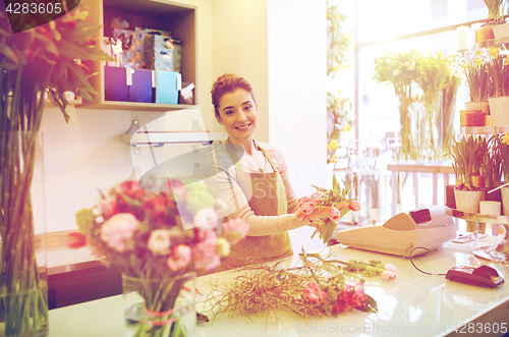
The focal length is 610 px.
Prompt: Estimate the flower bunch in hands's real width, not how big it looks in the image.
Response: 0.20 m

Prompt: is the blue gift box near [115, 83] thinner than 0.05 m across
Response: Nope

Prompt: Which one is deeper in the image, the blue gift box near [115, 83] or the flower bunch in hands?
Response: The blue gift box

